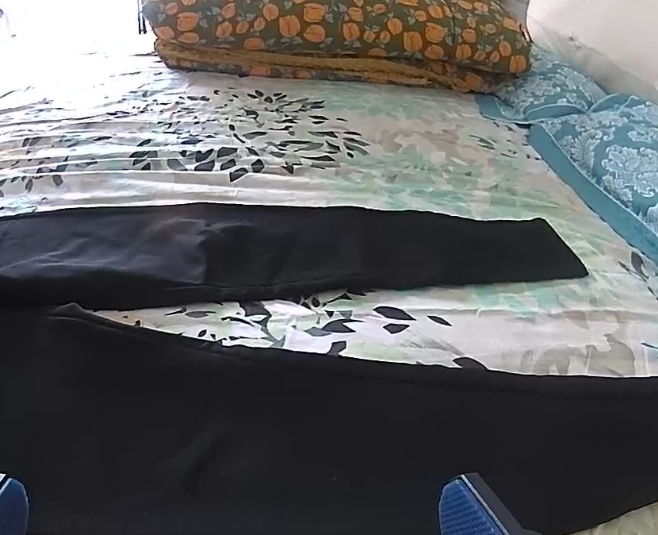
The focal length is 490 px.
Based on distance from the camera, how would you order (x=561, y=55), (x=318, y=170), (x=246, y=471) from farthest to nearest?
(x=561, y=55) → (x=318, y=170) → (x=246, y=471)

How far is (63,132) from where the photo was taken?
0.769 metres

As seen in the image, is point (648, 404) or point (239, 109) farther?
point (239, 109)

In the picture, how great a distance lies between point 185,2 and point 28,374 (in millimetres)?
949

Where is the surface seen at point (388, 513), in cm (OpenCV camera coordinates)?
(4.3, 15.3, 28.2)

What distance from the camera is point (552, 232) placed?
0.648 metres

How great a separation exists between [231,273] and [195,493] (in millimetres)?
245

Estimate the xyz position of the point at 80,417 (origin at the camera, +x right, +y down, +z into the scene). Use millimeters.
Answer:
(-170, 102, 295)

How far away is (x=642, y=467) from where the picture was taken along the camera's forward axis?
32.9 centimetres

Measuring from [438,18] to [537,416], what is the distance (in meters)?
1.000

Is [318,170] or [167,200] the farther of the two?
[318,170]

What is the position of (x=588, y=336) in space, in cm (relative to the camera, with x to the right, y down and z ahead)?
(28.4, 6.2, 47.2)

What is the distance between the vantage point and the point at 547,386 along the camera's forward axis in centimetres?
39.7

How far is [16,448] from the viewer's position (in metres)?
0.264

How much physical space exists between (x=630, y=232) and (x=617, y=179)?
0.127 meters

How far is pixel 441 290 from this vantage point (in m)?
0.515

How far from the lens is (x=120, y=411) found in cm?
30.6

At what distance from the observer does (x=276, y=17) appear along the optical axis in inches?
40.12

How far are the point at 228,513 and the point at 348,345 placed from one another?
7.42 inches

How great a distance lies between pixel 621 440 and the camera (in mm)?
351

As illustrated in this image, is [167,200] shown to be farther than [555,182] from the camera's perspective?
No

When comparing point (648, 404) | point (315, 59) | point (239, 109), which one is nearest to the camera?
point (648, 404)

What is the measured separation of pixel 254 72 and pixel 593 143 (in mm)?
788
